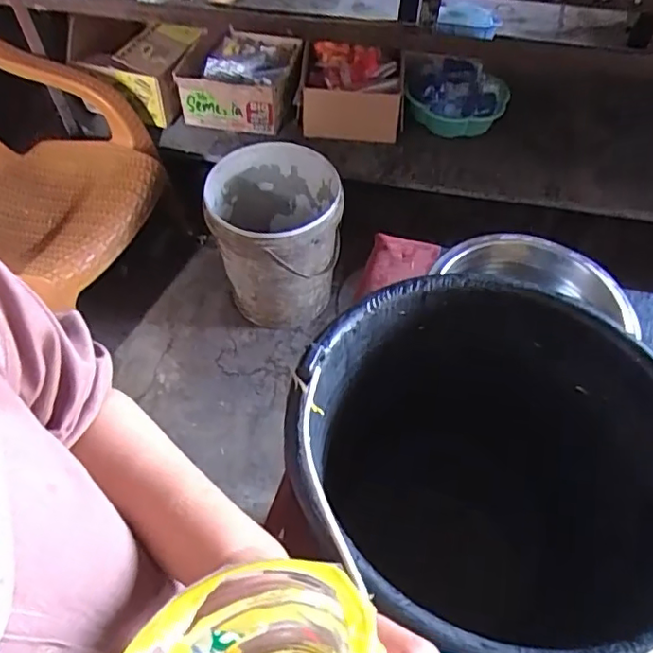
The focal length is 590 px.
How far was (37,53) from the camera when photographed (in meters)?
1.386

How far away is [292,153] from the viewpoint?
134.8cm

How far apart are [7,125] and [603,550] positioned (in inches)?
63.28

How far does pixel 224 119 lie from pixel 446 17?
2.969 feet

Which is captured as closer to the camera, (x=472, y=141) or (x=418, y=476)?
(x=418, y=476)

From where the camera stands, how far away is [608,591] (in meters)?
0.494

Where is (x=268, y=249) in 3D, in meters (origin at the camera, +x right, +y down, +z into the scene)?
(-0.122, -0.161, 1.224)

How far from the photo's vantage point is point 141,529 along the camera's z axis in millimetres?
294

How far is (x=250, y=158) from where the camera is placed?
4.556 ft

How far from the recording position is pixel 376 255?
77.8cm

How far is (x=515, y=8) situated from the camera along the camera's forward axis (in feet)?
7.291

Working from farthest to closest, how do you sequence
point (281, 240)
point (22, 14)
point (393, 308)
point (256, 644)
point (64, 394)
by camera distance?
1. point (22, 14)
2. point (281, 240)
3. point (393, 308)
4. point (64, 394)
5. point (256, 644)

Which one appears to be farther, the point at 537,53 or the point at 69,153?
the point at 69,153

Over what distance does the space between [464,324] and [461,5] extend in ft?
5.415

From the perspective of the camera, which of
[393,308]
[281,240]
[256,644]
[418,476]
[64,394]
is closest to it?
[256,644]

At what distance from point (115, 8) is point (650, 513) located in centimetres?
136.7

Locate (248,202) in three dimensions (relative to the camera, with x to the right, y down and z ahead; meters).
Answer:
(-0.200, -0.317, 1.504)

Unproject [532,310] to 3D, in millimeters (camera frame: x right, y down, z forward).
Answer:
(158, -12, 449)

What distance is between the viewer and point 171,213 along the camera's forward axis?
5.260 ft

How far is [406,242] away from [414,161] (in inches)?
27.24

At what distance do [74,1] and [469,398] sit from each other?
1.243 meters

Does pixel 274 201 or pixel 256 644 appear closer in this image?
pixel 256 644

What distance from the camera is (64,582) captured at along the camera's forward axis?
239 millimetres
